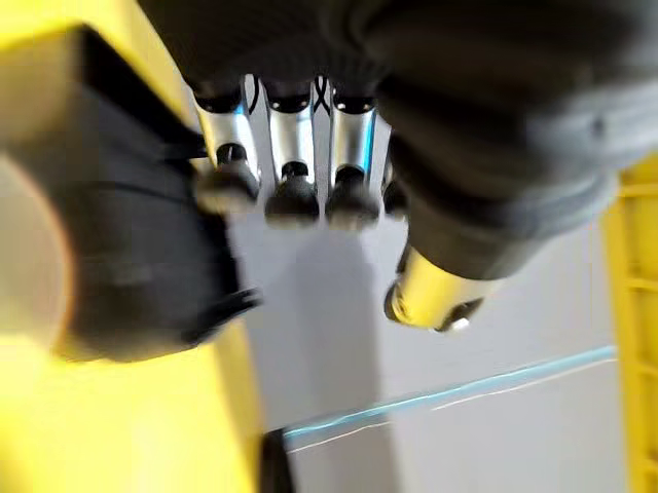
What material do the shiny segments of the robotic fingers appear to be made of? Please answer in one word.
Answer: Metal
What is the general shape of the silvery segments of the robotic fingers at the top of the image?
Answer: The silvery segments are elongated and roughly cylindrical.
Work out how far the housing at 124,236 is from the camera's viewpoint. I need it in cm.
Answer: Roughly 12.4 centimeters
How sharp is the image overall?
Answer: The image is noticeably blurry in many areas.
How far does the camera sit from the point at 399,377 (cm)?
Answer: Roughly 74.7 centimeters
